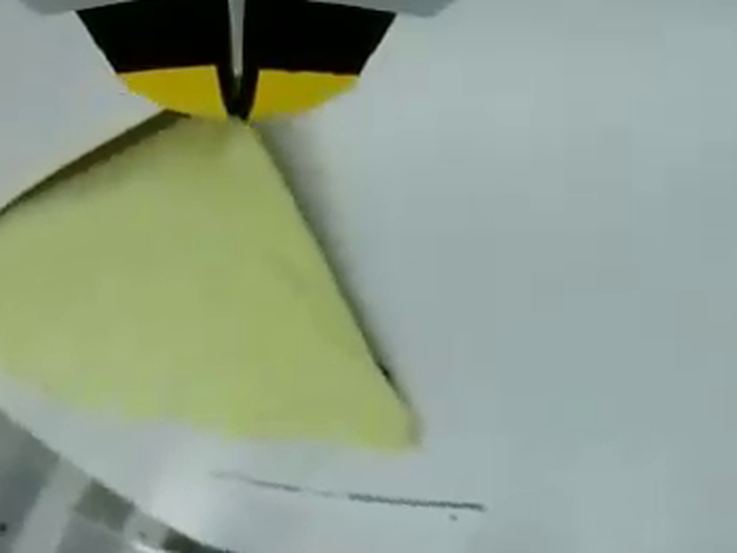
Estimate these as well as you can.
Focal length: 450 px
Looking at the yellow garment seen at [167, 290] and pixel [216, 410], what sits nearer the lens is the yellow garment seen at [167, 290].
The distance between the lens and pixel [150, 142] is 13 cm.
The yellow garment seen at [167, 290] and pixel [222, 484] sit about 37 cm from each other.
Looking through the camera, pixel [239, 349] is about 22 cm away.
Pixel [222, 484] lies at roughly 46 cm from the camera.
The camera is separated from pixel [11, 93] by 12 cm.
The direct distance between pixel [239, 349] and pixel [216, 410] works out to 10 cm.
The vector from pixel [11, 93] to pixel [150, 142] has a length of 7 cm.
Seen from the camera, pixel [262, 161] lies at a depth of 14 cm.
